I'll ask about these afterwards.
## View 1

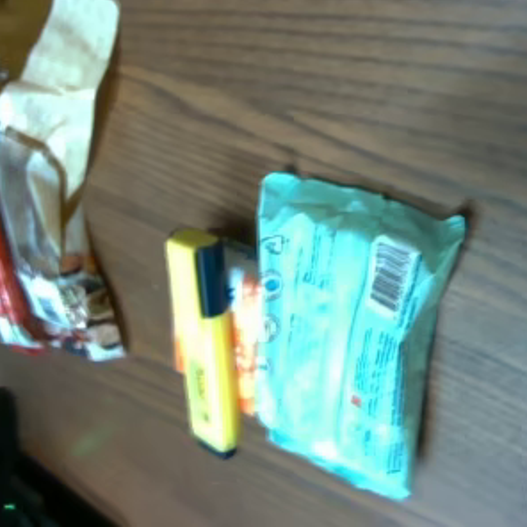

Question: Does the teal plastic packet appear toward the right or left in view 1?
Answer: Right.

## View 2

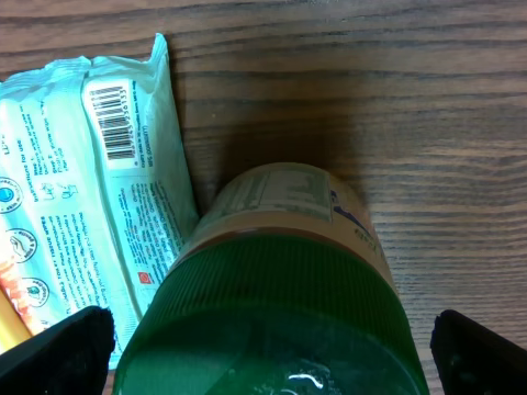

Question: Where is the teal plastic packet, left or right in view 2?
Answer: Left.

